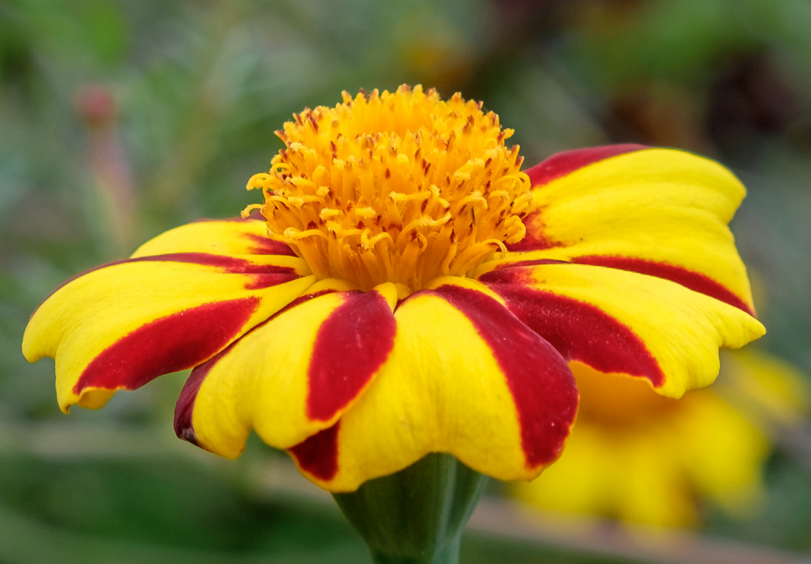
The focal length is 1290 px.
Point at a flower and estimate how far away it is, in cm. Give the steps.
Position in the image: (415, 296)
Opposite edges: (23, 348), (738, 257)
Apparent span = √((738 − 23)² + (348 − 257)²) = 721 px
Physical span ≈ 4.1 cm
Depth = focal length × physical span / apparent span = 1290 × 4.1 / 721 = 7.3 cm
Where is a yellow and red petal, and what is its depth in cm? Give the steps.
Position in the image: (451, 398)
Opposite edges: (293, 454), (560, 356)
Apparent span = √((560 − 293)² + (454 − 356)²) = 284 px
Physical span ≈ 1.4 cm
Depth = focal length × physical span / apparent span = 1290 × 1.4 / 284 = 6.4 cm
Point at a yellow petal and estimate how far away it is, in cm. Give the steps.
Position in the image: (154, 318)
Opposite edges: (27, 357), (305, 269)
Apparent span = √((305 − 27)² + (357 − 269)²) = 292 px
Physical span ≈ 1.6 cm
Depth = focal length × physical span / apparent span = 1290 × 1.6 / 292 = 7.1 cm
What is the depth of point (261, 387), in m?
0.065
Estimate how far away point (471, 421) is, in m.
0.064
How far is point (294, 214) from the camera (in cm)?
7.7
